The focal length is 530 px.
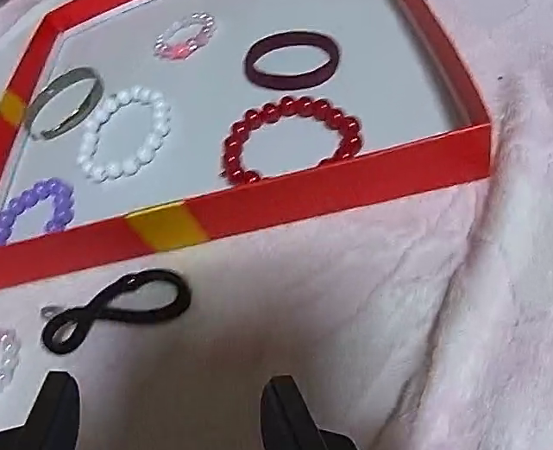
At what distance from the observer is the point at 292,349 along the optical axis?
0.189 metres

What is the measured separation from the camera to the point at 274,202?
0.694ft

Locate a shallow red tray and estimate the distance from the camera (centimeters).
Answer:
(292, 196), 21.0 centimeters

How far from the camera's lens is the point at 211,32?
0.327 meters

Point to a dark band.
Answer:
[291, 60]

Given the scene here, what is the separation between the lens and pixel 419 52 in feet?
0.869

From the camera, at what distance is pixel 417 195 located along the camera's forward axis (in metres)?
0.215

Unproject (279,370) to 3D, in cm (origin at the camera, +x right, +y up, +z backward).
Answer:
(0.2, -5.2, -18.5)

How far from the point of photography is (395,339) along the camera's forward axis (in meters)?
0.180

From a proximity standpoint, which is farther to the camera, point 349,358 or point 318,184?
point 318,184

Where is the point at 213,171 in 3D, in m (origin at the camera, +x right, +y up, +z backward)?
(-0.030, 0.025, -0.251)

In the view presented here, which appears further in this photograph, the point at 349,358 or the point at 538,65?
the point at 538,65

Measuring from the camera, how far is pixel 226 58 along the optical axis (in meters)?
0.305

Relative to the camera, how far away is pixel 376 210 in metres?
0.216

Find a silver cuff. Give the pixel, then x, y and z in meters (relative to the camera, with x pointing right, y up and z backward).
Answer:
(66, 103), at (-0.139, 0.084, -0.332)

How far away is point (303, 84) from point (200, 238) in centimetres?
10.0

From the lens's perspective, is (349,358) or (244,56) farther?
(244,56)

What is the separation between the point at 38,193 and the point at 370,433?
0.216 m

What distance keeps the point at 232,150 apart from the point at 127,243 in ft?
0.216

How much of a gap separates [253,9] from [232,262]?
19.2 cm

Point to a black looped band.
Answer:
(116,310)
